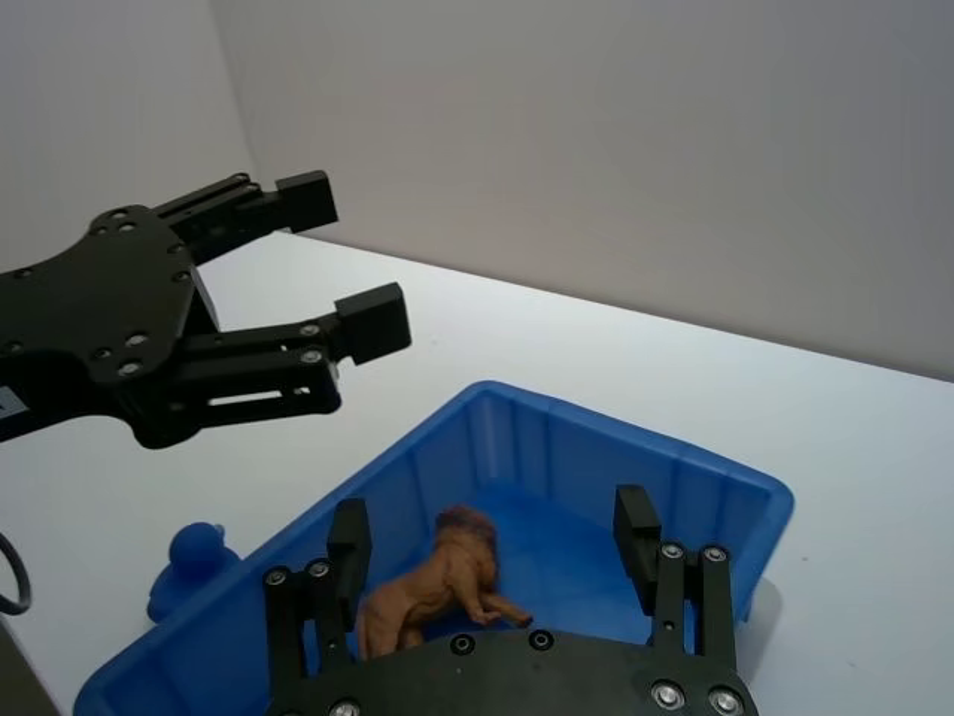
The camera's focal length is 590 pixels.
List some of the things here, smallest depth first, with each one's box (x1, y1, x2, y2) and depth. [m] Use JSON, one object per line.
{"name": "brown lion figurine", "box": [356, 506, 532, 659], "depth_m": 0.286}
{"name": "blue rubber duck", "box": [148, 522, 240, 624], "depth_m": 0.304}
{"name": "blue plastic bin", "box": [75, 382, 793, 716], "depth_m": 0.344}

